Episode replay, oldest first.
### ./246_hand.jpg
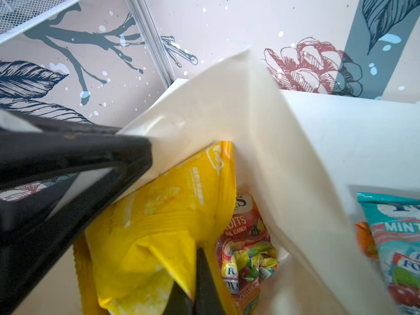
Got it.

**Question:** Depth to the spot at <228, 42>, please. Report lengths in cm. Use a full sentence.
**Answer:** The spot at <228, 42> lies at roughly 49.9 centimetres from the camera.

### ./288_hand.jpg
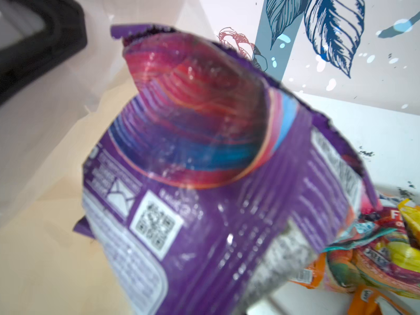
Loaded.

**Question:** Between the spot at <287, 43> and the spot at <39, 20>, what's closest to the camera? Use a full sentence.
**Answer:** Of the spot at <287, 43> and the spot at <39, 20>, the lower depth value goes to the spot at <39, 20>.

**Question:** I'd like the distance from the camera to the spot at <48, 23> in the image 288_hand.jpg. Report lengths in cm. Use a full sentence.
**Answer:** From the lens, the spot at <48, 23> in the image 288_hand.jpg is about 5.6 centimetres away.

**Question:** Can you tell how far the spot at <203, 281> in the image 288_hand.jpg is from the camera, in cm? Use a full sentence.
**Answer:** The range from the camera to the spot at <203, 281> in the image 288_hand.jpg is 4.3 centimetres.

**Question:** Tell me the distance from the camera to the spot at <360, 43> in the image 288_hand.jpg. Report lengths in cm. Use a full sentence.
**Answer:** Judging by eye, the spot at <360, 43> in the image 288_hand.jpg is 38.9 centimetres from the camera.

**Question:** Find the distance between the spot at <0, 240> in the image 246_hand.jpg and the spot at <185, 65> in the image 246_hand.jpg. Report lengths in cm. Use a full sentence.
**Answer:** As the crow flies, the spot at <0, 240> in the image 246_hand.jpg to the spot at <185, 65> in the image 246_hand.jpg is 67.4 centimetres.

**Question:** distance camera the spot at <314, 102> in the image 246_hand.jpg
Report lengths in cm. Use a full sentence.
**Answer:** The camera is separated from the spot at <314, 102> in the image 246_hand.jpg by 44.3 centimetres.

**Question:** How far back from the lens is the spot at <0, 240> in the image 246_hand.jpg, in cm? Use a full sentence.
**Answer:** In camera coordinates, the spot at <0, 240> in the image 246_hand.jpg has a depth of 5.9 centimetres.

